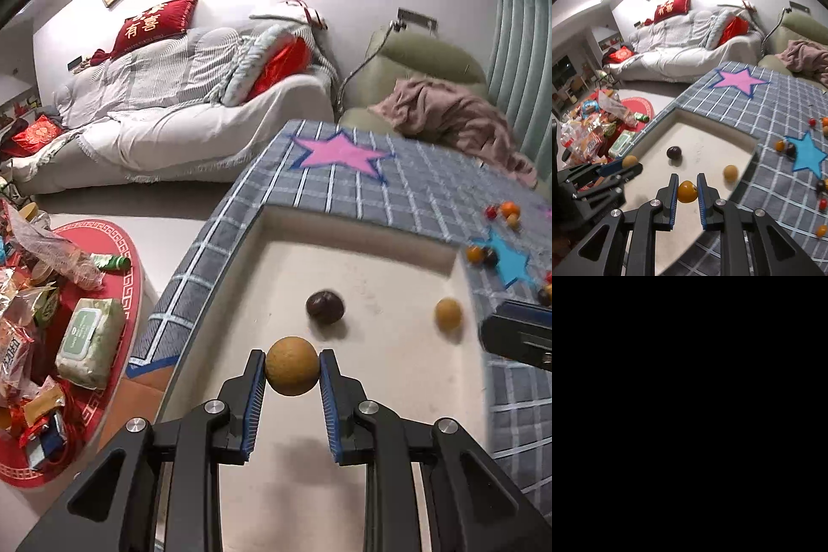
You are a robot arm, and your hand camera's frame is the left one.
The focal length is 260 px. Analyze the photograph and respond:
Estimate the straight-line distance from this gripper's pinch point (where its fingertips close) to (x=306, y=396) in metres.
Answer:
0.054

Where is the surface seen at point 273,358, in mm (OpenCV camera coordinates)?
(-1, 35, 108)

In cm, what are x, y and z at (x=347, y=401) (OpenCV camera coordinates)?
(2.4, 4.2, 7.9)

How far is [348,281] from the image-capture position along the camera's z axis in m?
0.228

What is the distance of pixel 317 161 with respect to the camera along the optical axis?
15.64 inches

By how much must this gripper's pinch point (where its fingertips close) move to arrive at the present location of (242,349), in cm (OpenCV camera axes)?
(-3.3, 1.2, 6.0)

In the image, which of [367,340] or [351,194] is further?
[351,194]

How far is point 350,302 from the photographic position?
0.212 metres

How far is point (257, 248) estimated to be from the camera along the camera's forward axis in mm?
252

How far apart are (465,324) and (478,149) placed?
931 millimetres

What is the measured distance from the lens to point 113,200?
52.90 inches

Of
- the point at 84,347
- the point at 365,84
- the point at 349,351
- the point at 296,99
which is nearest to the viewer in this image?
the point at 349,351

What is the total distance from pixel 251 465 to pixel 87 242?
2.324ft

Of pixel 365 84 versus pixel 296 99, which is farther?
pixel 365 84

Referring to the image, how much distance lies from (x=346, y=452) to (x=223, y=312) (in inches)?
6.08

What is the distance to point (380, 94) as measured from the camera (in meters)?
0.986

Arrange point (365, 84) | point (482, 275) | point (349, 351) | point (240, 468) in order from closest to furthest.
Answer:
1. point (240, 468)
2. point (349, 351)
3. point (482, 275)
4. point (365, 84)

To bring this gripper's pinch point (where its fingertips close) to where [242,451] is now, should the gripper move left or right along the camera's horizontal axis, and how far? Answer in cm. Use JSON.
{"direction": "left", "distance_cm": 1.8}

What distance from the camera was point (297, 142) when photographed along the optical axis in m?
0.452

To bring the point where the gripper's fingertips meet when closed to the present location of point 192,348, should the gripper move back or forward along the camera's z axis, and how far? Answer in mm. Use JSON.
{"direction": "forward", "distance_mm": 32}

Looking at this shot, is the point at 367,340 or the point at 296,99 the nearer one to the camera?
the point at 367,340

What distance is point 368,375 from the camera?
17.0 cm

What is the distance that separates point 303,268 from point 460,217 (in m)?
0.267

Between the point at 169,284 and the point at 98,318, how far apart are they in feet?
0.831

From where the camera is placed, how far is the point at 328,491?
0.391 feet

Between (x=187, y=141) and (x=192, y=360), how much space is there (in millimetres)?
1050

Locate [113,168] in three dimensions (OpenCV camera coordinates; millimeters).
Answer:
(-873, -582, 1120)
